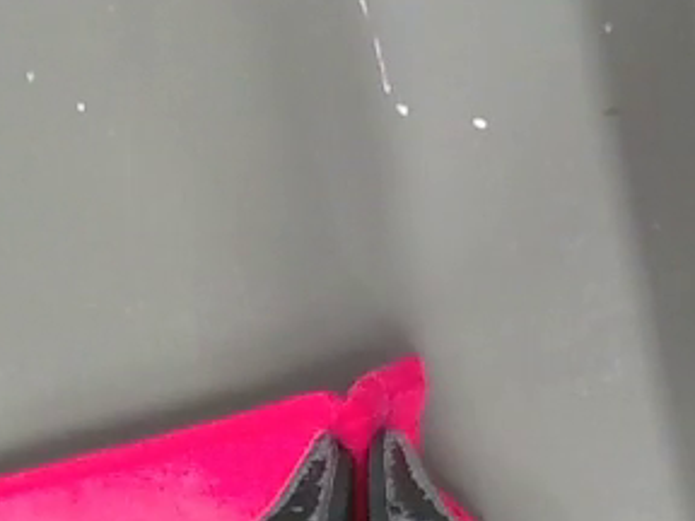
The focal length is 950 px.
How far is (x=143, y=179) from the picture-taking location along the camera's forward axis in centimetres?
15.2

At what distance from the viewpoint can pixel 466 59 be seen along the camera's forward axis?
0.475ft

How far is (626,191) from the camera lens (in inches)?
5.81

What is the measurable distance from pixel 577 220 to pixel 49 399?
93 millimetres

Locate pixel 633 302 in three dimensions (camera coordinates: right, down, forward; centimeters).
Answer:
(4.6, 0.7, 15.1)

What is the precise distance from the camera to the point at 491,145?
0.147 m

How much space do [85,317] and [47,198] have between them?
0.066ft

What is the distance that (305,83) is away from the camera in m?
0.147

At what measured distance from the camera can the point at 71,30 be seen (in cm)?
14.8

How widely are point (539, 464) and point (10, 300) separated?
92mm

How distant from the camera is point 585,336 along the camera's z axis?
6.02 inches

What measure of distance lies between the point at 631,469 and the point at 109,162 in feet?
0.327

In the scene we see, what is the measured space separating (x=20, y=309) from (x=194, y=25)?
5.5cm

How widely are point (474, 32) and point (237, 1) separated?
36 millimetres

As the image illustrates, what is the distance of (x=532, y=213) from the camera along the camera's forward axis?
149 millimetres

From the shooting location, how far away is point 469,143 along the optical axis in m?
0.148

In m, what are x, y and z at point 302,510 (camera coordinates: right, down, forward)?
(-0.005, 0.028, 0.106)

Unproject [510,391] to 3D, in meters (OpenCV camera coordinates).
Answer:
(0.027, 0.022, 0.156)
